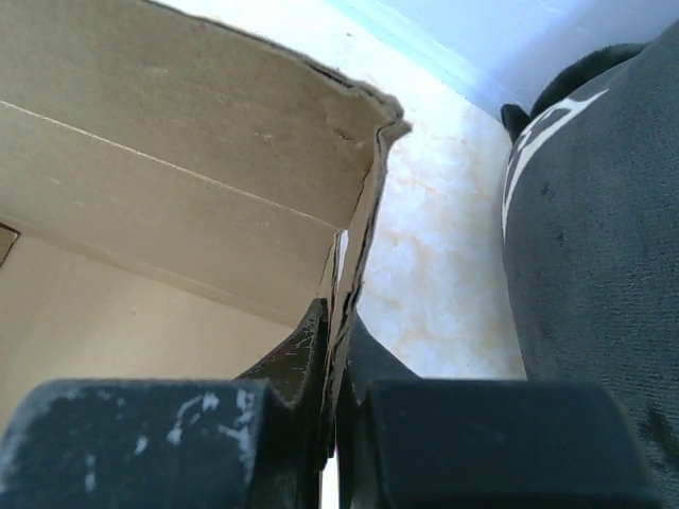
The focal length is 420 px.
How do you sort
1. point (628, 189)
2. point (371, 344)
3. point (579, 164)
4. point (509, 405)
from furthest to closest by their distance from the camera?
point (579, 164)
point (628, 189)
point (371, 344)
point (509, 405)

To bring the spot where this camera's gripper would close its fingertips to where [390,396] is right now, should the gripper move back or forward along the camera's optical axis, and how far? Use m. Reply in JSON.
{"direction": "back", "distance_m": 0.116}

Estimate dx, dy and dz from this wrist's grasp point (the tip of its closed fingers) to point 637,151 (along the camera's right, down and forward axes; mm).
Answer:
(144, -70, 45)

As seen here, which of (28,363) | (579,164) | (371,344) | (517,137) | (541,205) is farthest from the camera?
(517,137)

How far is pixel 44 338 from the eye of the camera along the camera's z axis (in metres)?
0.339

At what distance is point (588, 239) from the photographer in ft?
0.690

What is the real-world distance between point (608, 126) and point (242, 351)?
0.291 metres

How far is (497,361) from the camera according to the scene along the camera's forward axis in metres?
0.353

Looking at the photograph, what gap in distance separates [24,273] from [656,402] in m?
0.428

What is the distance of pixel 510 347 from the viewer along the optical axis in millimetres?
357

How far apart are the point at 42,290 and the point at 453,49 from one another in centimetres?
42.7

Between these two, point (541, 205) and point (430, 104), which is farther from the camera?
point (430, 104)

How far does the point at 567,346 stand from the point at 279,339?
209 millimetres

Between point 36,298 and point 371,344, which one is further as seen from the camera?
point 36,298

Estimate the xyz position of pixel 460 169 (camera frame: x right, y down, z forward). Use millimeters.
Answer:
(111, -81, 381)

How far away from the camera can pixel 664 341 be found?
178 millimetres

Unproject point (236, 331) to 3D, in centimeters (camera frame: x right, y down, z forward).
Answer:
(-8.5, 6.1, 34.2)

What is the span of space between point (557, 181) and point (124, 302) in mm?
335

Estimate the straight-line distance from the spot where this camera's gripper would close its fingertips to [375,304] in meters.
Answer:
0.204

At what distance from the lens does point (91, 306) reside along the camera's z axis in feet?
1.136

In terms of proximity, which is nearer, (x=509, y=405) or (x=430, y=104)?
(x=509, y=405)

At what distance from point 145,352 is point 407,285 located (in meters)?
0.225

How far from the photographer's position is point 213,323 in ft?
1.126

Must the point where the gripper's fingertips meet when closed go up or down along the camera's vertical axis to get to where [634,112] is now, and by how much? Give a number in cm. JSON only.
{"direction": "up", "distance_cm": 9.1}

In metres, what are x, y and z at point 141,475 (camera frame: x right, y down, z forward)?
(-0.014, 0.016, 0.029)

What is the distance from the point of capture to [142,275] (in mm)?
349

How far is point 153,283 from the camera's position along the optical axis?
35.0 centimetres
